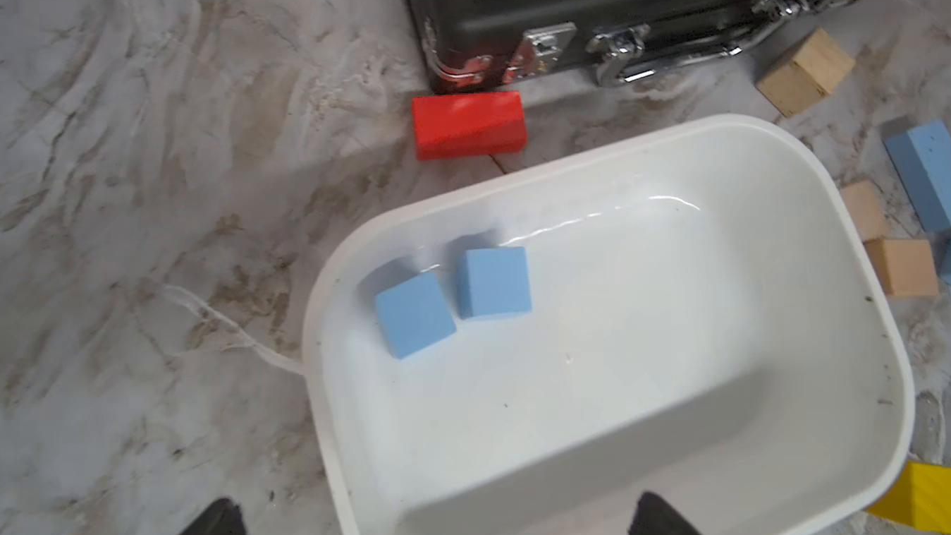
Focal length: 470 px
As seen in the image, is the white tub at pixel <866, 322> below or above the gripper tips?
above
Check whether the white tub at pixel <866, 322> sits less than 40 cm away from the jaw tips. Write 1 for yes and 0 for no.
1
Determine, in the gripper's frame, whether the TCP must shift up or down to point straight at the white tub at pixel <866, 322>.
down
